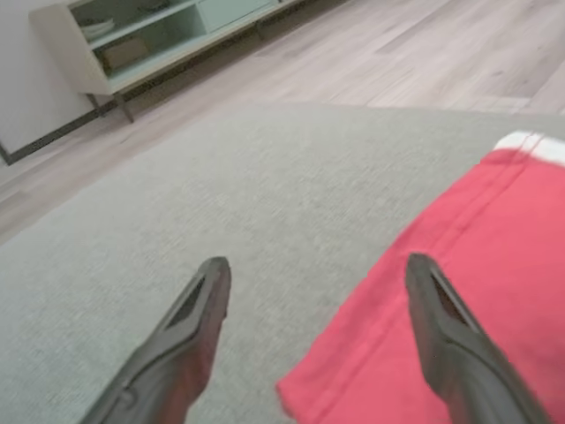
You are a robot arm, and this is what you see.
The camera sees the point at <65, 213> at a depth of 1.5 feet.
Between the point at <326, 0> and the point at <112, 28>, the one lying at greater depth is the point at <326, 0>.
The point at <306, 31> and the point at <112, 28> are 3.1 feet apart.
